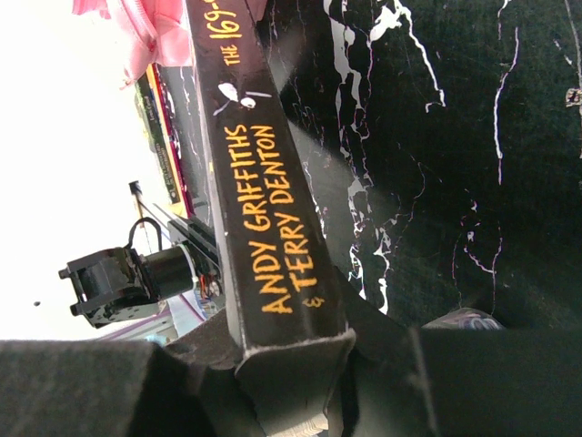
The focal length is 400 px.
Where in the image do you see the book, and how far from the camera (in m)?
(269, 209), 0.068 m

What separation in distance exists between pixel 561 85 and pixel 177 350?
13.6 cm

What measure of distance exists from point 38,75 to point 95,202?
0.224 meters

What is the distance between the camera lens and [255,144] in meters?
0.077

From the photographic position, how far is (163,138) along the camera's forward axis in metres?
0.491

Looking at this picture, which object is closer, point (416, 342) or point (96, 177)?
point (416, 342)

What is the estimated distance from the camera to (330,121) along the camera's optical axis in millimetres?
224

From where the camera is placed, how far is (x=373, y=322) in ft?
0.288

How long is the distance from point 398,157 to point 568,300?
0.092 metres

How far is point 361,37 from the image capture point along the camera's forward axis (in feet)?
0.615

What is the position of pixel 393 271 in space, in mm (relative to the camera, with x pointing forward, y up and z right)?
(214, -29, 56)

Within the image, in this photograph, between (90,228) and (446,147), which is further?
(90,228)

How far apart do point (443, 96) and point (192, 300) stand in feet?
1.793

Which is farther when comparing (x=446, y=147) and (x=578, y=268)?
(x=446, y=147)

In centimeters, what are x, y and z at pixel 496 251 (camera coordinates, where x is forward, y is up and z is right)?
(15.8, -1.4, 8.4)

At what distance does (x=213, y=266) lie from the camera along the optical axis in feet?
1.586

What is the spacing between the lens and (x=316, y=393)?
68 millimetres

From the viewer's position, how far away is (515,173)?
0.469ft
